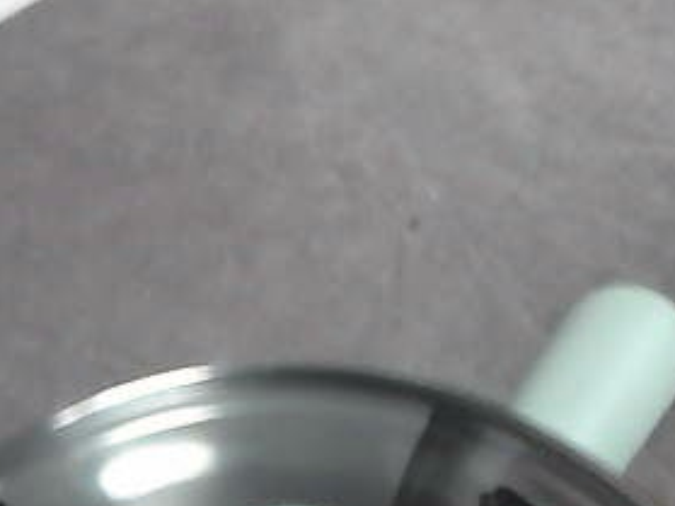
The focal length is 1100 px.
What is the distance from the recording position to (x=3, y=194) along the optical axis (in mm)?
495

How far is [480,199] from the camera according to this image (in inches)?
19.94

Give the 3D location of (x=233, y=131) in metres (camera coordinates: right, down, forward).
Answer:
(-0.051, -0.060, 0.541)

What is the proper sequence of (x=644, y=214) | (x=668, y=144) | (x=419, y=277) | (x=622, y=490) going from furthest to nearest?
(x=668, y=144), (x=644, y=214), (x=419, y=277), (x=622, y=490)

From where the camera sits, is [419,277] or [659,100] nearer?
[419,277]

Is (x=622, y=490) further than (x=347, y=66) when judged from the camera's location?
No

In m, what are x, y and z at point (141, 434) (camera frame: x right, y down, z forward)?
(-0.040, 0.037, 0.223)

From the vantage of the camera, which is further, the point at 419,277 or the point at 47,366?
the point at 419,277

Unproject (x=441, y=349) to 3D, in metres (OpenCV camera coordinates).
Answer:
(0.040, 0.038, 0.432)

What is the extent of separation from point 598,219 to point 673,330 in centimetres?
22.7

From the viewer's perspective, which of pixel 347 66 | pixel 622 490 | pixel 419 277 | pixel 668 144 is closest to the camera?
pixel 622 490

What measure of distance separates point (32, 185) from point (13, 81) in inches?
3.70

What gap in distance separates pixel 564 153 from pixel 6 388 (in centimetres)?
28.4

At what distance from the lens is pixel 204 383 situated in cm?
22.9

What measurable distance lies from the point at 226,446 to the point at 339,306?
226 mm

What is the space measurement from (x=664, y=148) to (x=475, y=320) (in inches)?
6.20

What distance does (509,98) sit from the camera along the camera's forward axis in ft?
1.874

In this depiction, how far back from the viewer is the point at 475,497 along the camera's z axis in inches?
8.55

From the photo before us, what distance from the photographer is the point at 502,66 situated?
1.949 ft

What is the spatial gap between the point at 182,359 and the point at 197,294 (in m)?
0.037

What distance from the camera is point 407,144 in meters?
0.538

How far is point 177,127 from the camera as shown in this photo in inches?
21.37

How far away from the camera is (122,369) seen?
41.7 centimetres
